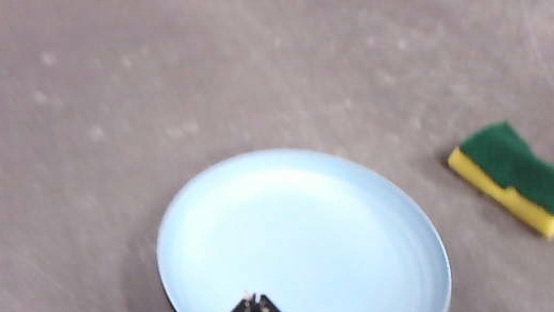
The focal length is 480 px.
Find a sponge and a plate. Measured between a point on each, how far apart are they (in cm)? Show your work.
Sponge: pixel (522, 177), depth ≈ 39.4 cm
Plate: pixel (303, 259), depth ≈ 35.4 cm
Difference in the image plane ≈ 19.2 cm
Depth difference = 39.4 - 35.4 = 4.0 cm
Straight-line distance = √(difference in the image plane² + depth difference²) = √(19.2² + 4.0²) = 19.6 cm
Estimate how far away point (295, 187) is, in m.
0.40
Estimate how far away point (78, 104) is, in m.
0.47
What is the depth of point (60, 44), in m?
0.55
